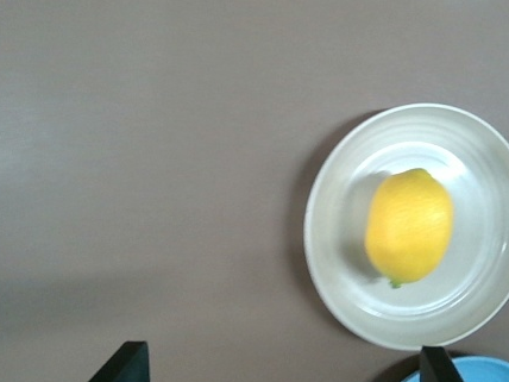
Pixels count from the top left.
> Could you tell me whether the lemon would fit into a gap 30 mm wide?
No.
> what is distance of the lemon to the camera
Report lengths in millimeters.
318 mm.
